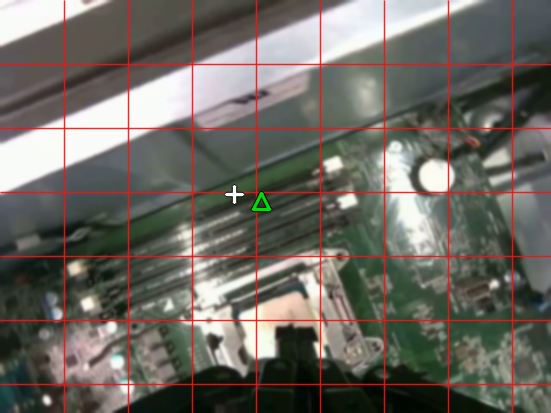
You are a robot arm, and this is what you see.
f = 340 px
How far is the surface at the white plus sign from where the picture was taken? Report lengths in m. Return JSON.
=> {"result_m": 0.198}
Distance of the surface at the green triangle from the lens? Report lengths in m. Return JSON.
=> {"result_m": 0.197}
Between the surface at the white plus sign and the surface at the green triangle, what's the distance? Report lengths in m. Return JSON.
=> {"result_m": 0.016}
